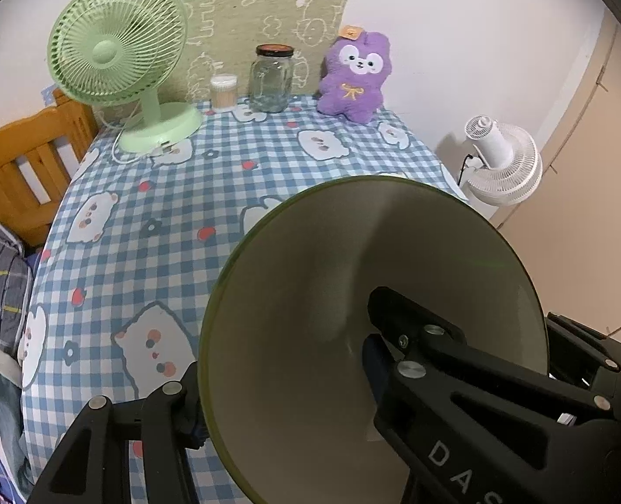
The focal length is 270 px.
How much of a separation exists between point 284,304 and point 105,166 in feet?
1.50

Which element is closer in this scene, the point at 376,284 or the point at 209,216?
the point at 376,284

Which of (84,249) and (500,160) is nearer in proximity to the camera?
(84,249)

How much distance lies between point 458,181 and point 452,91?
28.2cm

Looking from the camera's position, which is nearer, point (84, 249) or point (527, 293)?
point (527, 293)

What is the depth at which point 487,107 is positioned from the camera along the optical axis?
26.31 inches

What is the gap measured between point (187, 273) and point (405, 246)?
0.773 feet

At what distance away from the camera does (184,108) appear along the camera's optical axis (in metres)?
0.44

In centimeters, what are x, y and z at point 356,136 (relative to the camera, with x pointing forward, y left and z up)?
(48.3, -9.0, 22.6)

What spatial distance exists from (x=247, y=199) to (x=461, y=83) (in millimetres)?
730

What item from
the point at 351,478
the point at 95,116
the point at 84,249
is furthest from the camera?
the point at 95,116

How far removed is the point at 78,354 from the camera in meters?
0.19

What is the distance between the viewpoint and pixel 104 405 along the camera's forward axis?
2.16 inches

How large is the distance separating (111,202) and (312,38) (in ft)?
1.66

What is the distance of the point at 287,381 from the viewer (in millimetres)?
97

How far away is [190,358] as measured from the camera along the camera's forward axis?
0.719 ft

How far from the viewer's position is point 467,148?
824 mm

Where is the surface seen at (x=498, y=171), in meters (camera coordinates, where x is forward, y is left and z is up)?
(0.624, -0.556, 0.244)

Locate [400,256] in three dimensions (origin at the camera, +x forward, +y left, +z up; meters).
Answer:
(0.115, -0.040, -0.002)

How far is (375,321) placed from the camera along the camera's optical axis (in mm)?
115

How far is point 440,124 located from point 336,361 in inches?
33.77

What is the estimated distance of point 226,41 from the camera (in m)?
0.40

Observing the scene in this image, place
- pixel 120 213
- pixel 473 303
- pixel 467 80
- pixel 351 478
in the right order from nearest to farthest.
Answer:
pixel 351 478, pixel 473 303, pixel 120 213, pixel 467 80
